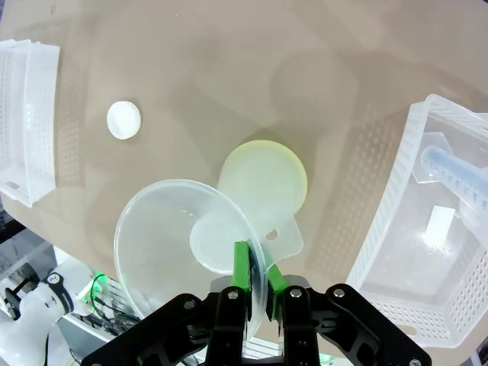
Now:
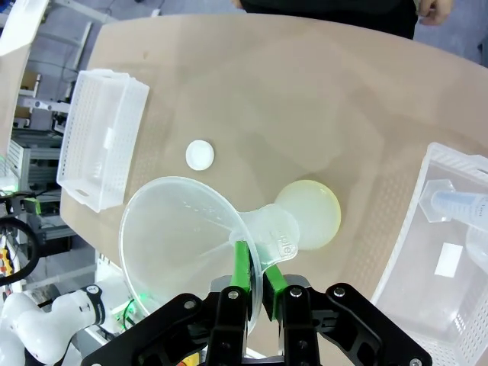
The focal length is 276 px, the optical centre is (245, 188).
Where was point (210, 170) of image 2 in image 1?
[139, 137]
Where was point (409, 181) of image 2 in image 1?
[393, 133]
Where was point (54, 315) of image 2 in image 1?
[23, 321]
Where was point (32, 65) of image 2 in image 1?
out of view
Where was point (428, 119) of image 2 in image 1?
[414, 56]
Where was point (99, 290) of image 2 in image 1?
[60, 277]
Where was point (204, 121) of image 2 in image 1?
[124, 77]
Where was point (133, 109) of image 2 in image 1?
[43, 78]
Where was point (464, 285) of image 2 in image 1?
[455, 250]
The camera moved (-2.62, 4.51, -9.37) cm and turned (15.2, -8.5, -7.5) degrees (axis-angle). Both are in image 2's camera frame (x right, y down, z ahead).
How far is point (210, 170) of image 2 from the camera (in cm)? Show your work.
In image 1: (139, 137)
Lens distortion: too large to triangulate
Depth by eye ≈ 48.4 cm
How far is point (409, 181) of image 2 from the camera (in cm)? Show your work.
In image 1: (393, 133)
Lens distortion: too large to triangulate
Depth by eye ≈ 35.2 cm
